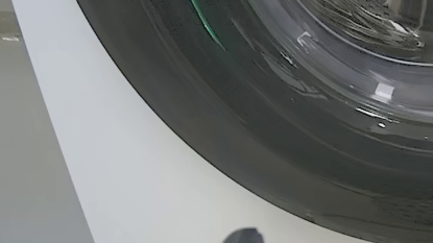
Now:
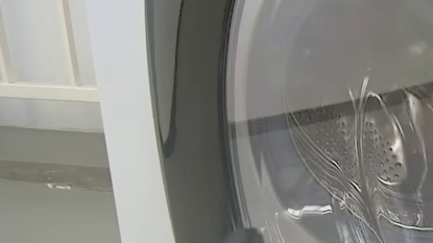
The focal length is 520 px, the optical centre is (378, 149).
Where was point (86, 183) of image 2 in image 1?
hidden
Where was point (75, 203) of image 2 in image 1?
[25, 56]
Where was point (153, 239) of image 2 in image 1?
[78, 77]
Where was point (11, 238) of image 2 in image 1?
out of view
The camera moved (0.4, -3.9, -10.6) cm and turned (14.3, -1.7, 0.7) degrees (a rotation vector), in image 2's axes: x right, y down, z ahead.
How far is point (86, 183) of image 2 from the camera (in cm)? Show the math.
Same point in image 1: hidden, so can't triangulate
Estimated depth ≈ 134.2 cm
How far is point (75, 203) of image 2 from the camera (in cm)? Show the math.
Same point in image 1: (25, 56)
Lens distortion: too large to triangulate
Estimated depth ≈ 121.9 cm
